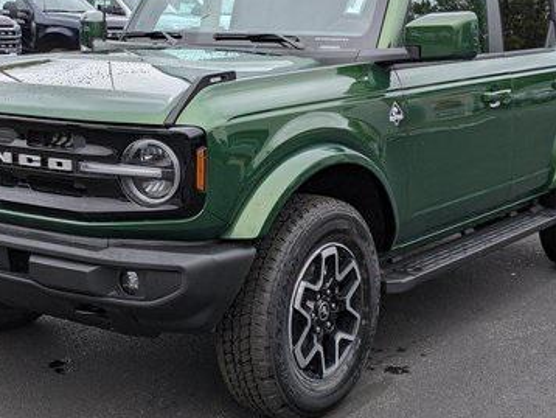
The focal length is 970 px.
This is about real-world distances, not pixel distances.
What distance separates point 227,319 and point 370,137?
993 millimetres

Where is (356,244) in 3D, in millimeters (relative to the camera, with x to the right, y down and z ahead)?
(312, 142, 3907)

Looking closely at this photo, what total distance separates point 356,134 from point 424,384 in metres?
1.14

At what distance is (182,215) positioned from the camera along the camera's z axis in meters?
3.26

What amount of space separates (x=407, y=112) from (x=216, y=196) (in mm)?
1264

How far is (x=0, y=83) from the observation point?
3.65 metres

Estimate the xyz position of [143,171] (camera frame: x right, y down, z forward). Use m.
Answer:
(-0.45, -0.12, 3.23)

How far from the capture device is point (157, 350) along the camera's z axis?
456 centimetres

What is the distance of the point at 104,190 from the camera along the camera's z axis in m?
3.33

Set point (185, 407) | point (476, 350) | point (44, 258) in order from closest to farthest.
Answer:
point (44, 258) < point (185, 407) < point (476, 350)

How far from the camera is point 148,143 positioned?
323 centimetres

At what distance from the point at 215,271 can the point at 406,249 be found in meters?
1.43

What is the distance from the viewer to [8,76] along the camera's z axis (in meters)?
3.75

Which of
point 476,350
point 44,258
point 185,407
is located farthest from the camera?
point 476,350

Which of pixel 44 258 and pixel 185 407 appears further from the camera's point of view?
pixel 185 407

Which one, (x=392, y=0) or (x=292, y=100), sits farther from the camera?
(x=392, y=0)

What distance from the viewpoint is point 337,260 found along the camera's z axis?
386 cm

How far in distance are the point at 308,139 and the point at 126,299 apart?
0.94 metres

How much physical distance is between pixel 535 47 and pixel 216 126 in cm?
283

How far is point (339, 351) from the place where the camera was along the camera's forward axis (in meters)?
3.95

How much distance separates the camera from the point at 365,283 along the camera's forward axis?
399cm

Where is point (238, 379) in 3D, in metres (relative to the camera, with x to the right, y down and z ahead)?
(-0.15, 0.62, 3.59)
